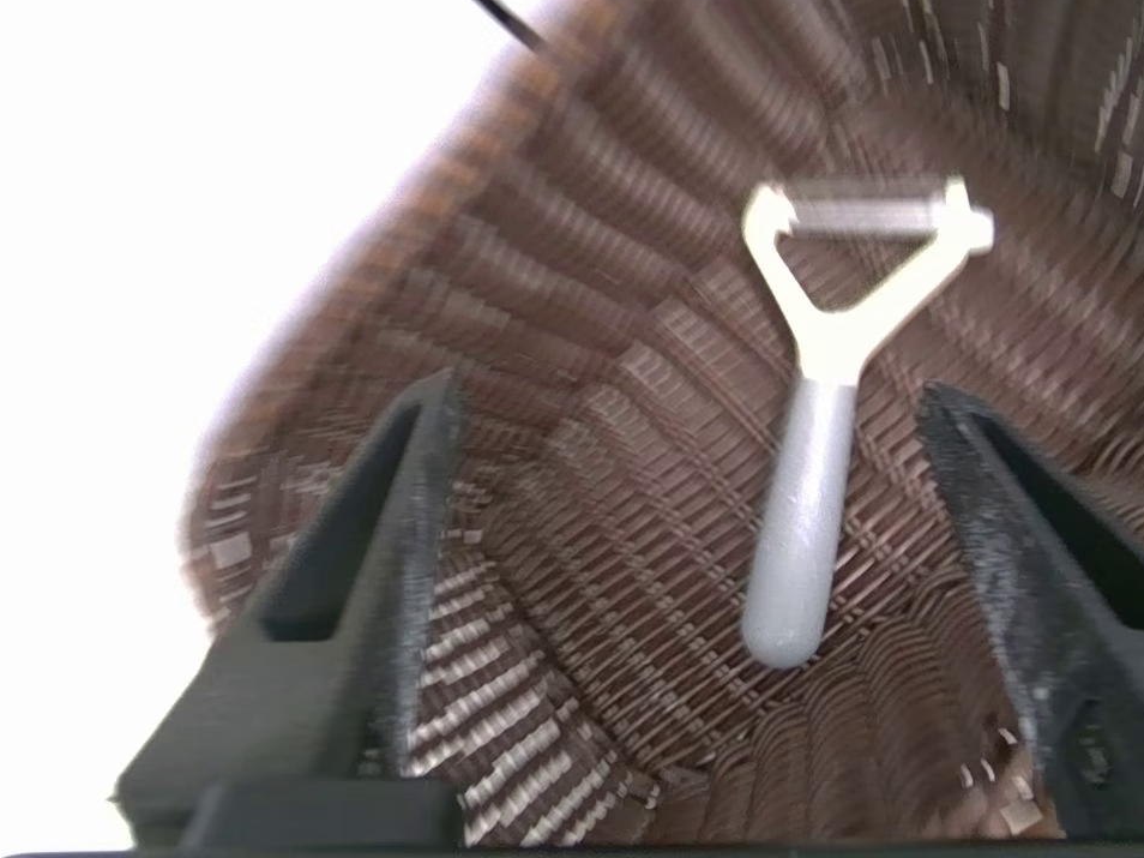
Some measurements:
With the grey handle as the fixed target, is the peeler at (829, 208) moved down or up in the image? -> Down.
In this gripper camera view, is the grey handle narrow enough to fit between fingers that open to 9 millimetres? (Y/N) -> N.
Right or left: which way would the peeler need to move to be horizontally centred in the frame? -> Left.
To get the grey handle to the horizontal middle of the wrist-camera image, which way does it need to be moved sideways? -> Left.
